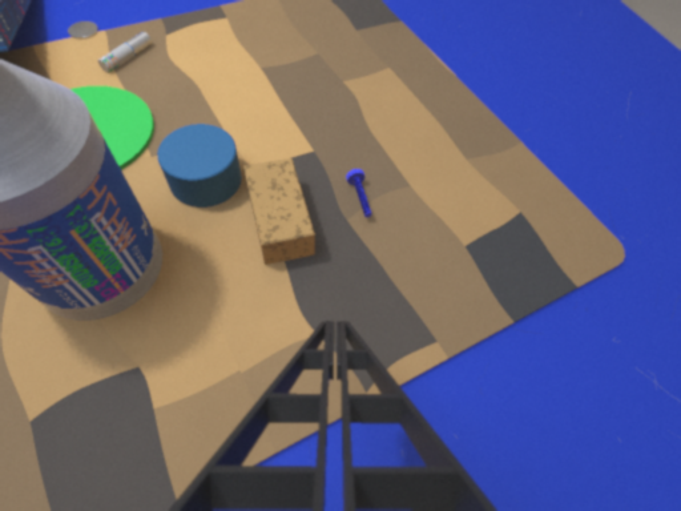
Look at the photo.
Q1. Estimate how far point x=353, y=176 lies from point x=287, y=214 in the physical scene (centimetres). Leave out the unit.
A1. 5.8

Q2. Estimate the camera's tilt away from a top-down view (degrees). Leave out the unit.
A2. 31

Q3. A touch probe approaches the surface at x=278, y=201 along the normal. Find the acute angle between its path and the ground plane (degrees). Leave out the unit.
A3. 90

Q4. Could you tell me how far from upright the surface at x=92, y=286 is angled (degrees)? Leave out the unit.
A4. 0

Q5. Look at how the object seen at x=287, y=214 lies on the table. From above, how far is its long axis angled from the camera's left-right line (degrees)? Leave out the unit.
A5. 74

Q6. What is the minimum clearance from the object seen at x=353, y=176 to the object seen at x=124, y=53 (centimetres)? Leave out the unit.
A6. 19.8

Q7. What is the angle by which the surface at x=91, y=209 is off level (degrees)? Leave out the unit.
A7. 90

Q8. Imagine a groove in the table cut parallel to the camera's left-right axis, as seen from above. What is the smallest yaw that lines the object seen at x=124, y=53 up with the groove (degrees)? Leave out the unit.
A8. 58

